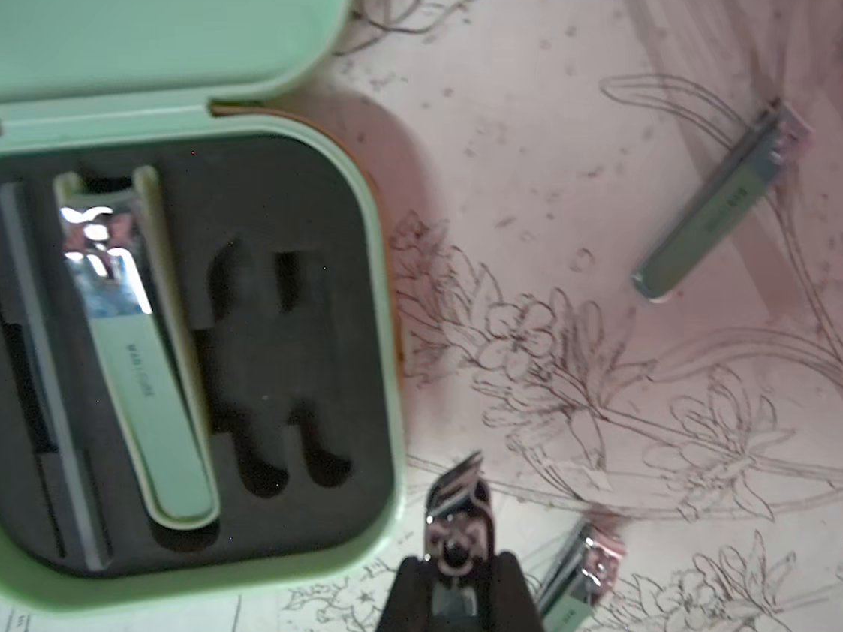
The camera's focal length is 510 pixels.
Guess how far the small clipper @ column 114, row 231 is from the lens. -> Depth: 11.0 centimeters.
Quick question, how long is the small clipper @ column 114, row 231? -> Estimated 8.0 centimeters.
